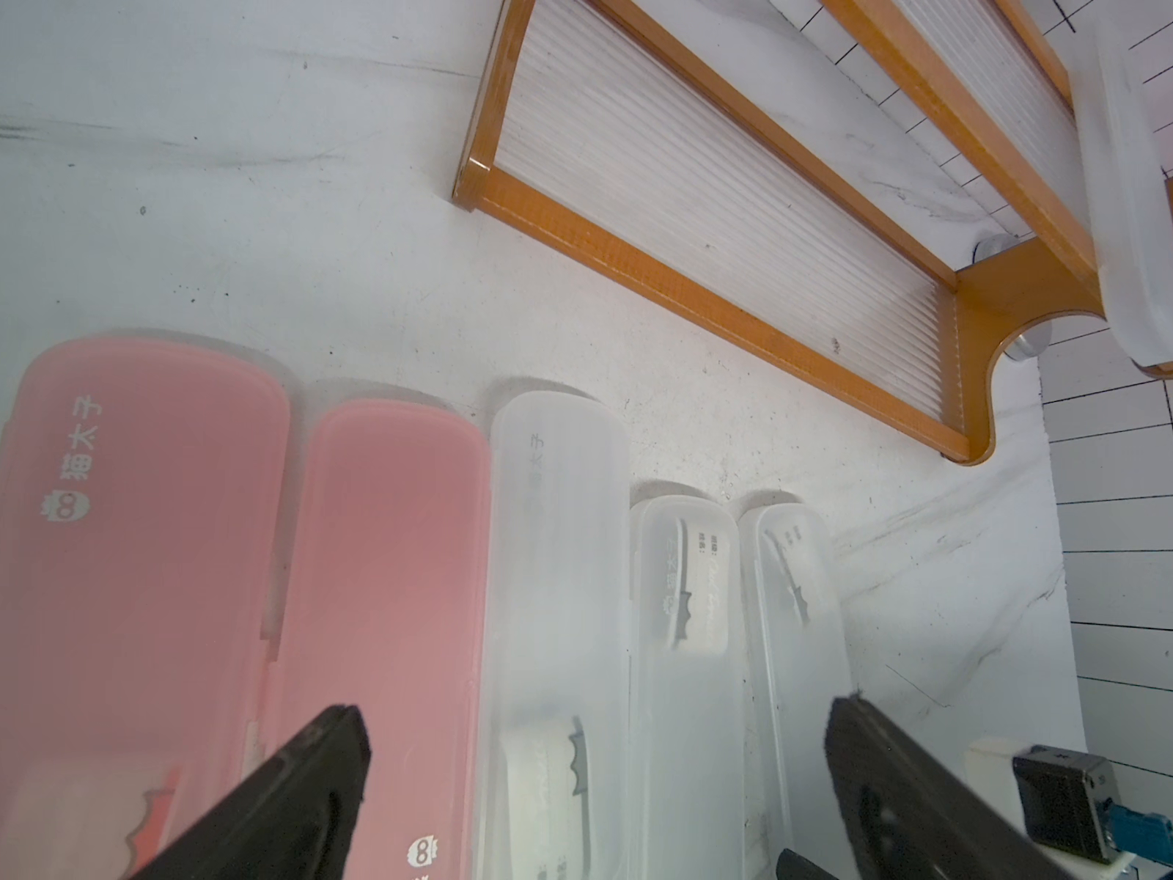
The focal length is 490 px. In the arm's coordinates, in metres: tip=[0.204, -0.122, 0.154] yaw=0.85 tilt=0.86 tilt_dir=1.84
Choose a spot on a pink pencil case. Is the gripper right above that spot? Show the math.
Pink pencil case: at (105, 701)
Where the gripper would land: (412, 634)
Gap right in the image ≈ -0.092 m
Gap up in the image ≈ -0.012 m
Image right, in the arm's axes = (cos(yaw), sin(yaw)) = (cos(0.85), sin(0.85)) = (0.660, 0.751)
Image up, in the arm's axes = (-sin(yaw), cos(yaw)) = (-0.751, 0.660)
Move = gap right · image right + gap up · image up = -0.092 · (0.660, 0.751) + (-0.012) · (-0.751, 0.660) = (-0.052, -0.077) m
New position = tip + move = (0.204, -0.122) + (-0.052, -0.077) = (0.152, -0.199) m
Distance to move = √((-0.052)² + (-0.077)²) = 0.093 m
Lined up (within 0.02 m)? 0.093 ≥ 0.02, so no
